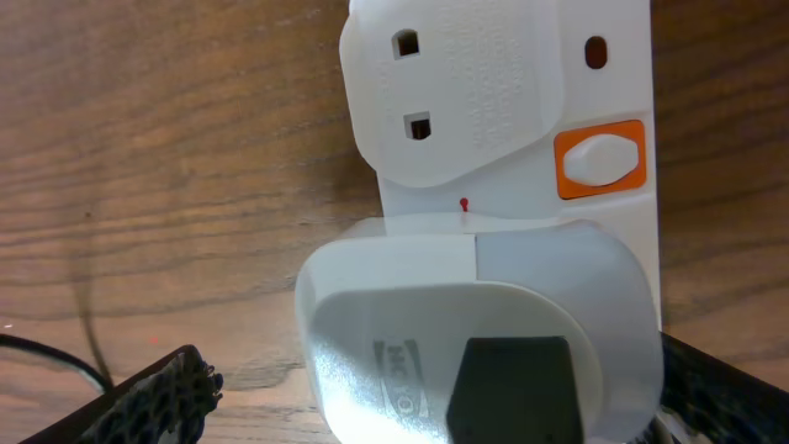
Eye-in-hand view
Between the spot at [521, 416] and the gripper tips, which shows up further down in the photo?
the spot at [521, 416]
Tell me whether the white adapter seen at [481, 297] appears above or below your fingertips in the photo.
above
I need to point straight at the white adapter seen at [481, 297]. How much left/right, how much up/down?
0.016 metres to the right, 0.030 metres up
